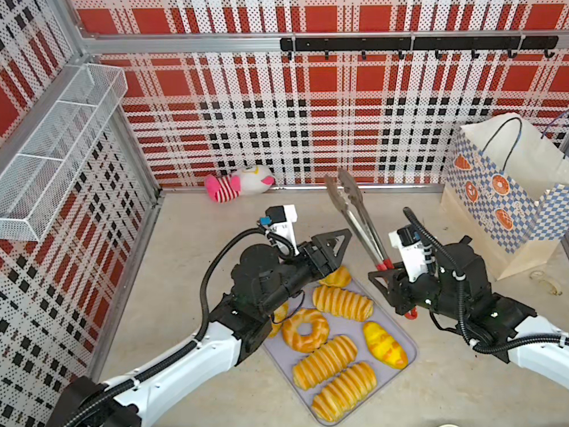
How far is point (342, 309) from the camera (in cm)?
94.3
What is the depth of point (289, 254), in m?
0.69
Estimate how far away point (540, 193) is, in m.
0.85
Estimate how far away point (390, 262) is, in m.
0.76
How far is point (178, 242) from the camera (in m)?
1.12
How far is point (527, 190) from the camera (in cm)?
85.3
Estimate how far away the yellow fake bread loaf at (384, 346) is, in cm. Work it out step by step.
Real span ~ 12.7 cm
Endpoints: (362, 324), (405, 368)
Span in the image = sqrt((405 - 362)**2 + (368 - 324)**2) = 62 px
Focal length ~ 420 px
Distance = focal length * real span / span in the image = 420 * 12.7 / 62 = 86.0 cm
